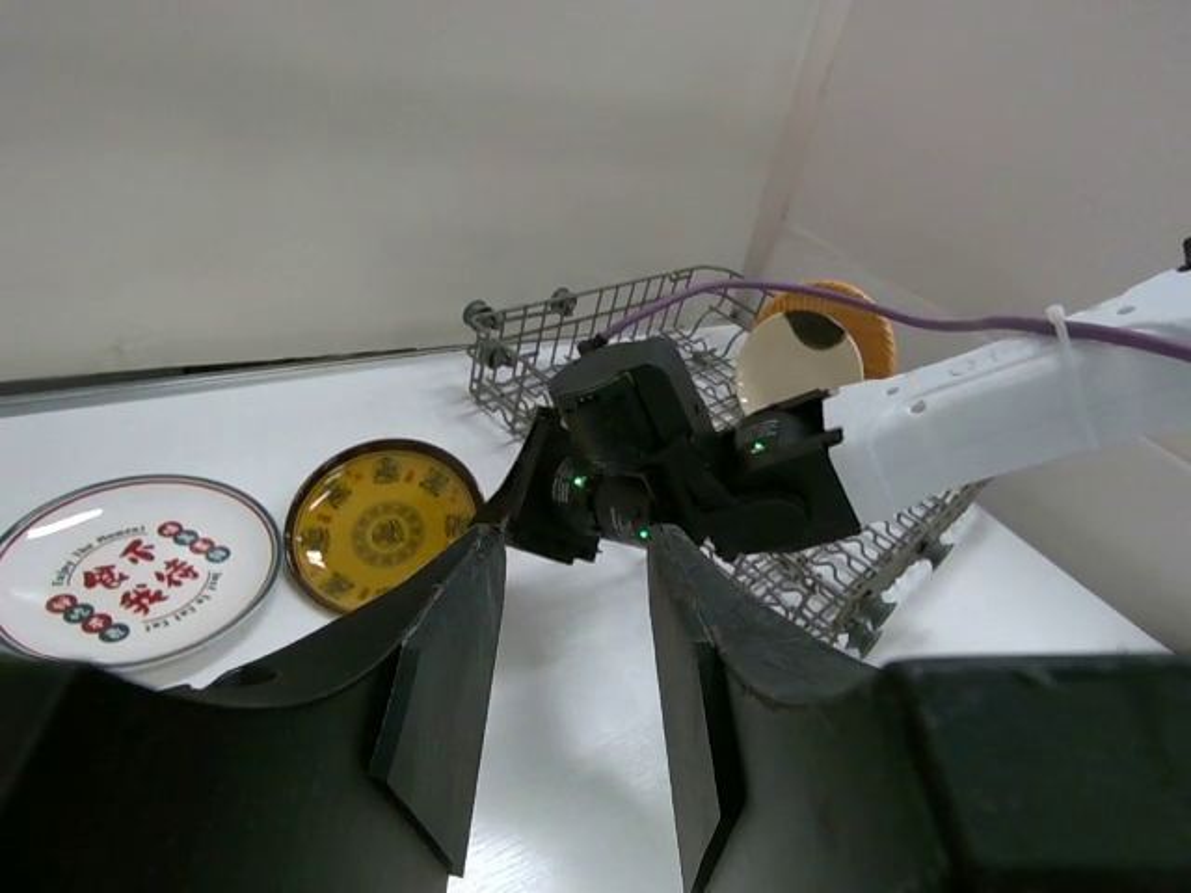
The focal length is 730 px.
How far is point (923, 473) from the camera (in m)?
0.358
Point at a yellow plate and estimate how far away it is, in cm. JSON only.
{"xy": [382, 506], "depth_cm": 57.4}
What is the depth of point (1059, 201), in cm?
74.1
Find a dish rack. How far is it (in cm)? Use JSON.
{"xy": [832, 586], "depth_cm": 61.3}
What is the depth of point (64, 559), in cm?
49.1
